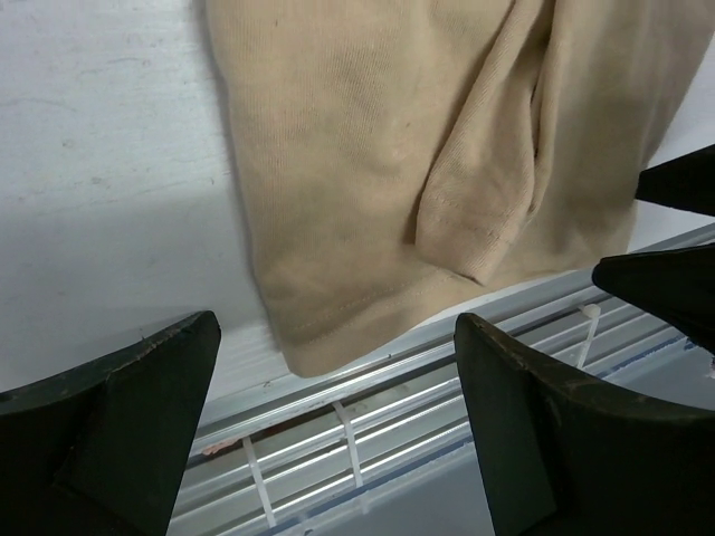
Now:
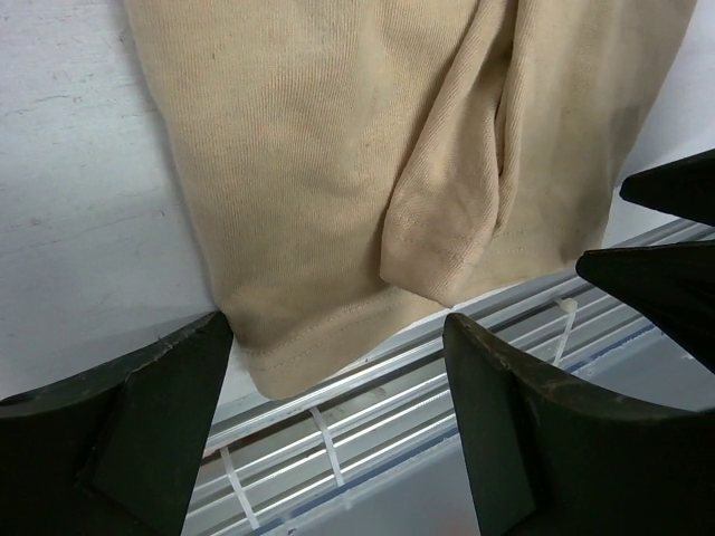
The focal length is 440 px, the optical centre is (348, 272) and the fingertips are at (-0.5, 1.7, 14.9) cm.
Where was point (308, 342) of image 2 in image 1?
[342, 320]
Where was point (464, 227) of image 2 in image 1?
[500, 206]
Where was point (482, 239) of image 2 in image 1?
[518, 217]
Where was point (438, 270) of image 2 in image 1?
[475, 247]
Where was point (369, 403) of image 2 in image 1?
[391, 400]
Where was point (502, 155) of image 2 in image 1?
[537, 138]
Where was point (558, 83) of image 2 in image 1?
[591, 70]
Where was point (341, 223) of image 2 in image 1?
[379, 202]
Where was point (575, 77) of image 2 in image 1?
[607, 66]
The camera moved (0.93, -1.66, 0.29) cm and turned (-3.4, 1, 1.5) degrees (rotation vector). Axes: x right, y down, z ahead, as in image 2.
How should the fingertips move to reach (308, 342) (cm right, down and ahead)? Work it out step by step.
Same point in image 1: (342, 320)
Lens distortion: small
Corrected for the turn = (342, 320) rotated by (3.4, -1, -1.5) degrees = (335, 294)
Shift in y = 294 - 342 = -48 px
Pixels from centre = 294 - 272 = 22 px
Depth = (focal length * move down - pixels from centre * move ahead) / shift = (440 * (-1.66) - 22 * 0.29) / (-48) = (-730.4 - 6.38) / (-48) = -736.78 / (-48) = 15.3 cm
Right of the camera = (x - centre x) * depth / focal length = (308 - 348) * 15.3 / 440 = -1.4 cm
Down from the camera = (y - centre y) * depth / focal length = (342 - 272) * 15.3 / 440 = 2.4 cm
Offset = (right, down, depth) - fingertips = (-1.4, 2.4, 15.3) - (-0.5, 1.7, 14.9) = (-0.9, 0.7, 0.4) cm
Between the fingers? yes
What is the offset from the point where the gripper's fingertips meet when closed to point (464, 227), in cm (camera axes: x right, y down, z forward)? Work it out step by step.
Same point in image 1: (500, 206)
Lens distortion: small
Corrected for the turn = (500, 206) rotated by (3.4, -1, -1.5) degrees = (491, 176)
Shift in y = 176 - 227 = -51 px
Pixels from centre = 176 - 272 = -96 px
Depth = (focal length * move down - pixels from centre * move ahead) / shift = (440 * (-1.66) - (-96) * 0.29) / (-51) = (-730.4 - (-27.84)) / (-51) = -702.56 / (-51) = 13.8 cm
Right of the camera = (x - centre x) * depth / focal length = (464 - 348) * 13.8 / 440 = 3.6 cm
Down from the camera = (y - centre y) * depth / focal length = (227 - 272) * 13.8 / 440 = -1.4 cm
Offset = (right, down, depth) - fingertips = (3.6, -1.4, 13.8) - (-0.5, 1.7, 14.9) = (4.1, -3.1, -1.1) cm
Between the fingers? no
